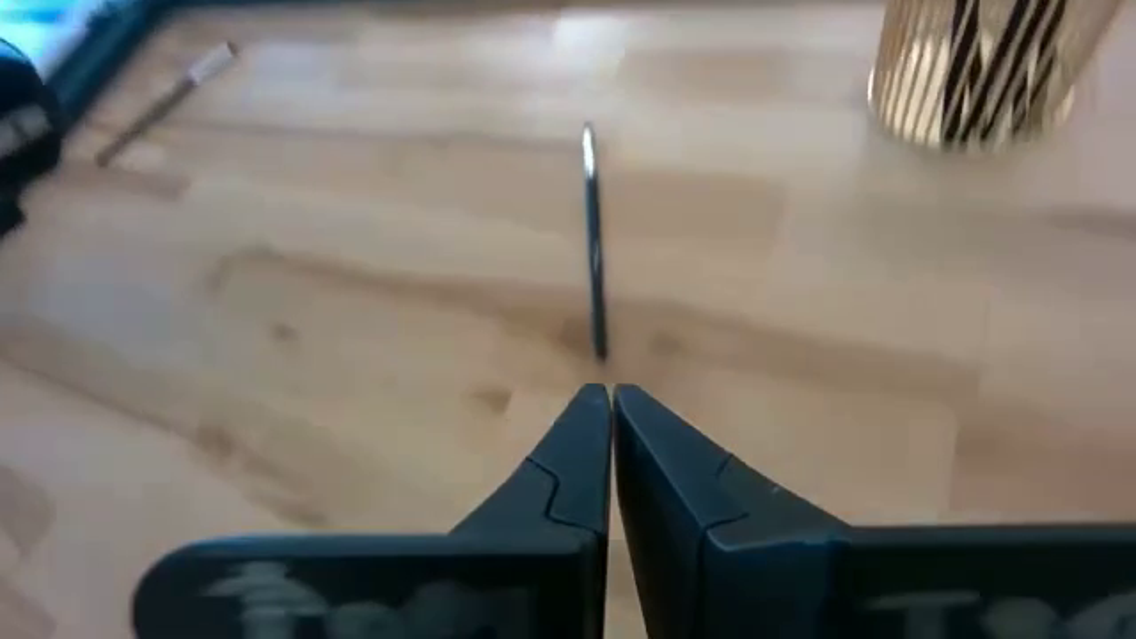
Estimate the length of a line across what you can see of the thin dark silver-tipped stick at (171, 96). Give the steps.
True span ≈ 15.9 cm
Endpoints: (95, 160), (233, 45)
Apparent span = √((233 - 95)² + (160 - 45)²) = 180 px
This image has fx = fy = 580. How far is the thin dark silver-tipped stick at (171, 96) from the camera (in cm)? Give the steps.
Depth = focal length · true span / apparent span = 580 · 15.9 / 180 = 51.2 cm
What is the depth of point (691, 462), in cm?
7.3
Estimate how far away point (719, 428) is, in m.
0.219
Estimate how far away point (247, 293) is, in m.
0.355
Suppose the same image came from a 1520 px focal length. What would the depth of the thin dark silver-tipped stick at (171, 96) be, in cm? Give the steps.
Depth = focal length · true span / apparent span = 1520 · 15.9 / 180 = 134.3 cm
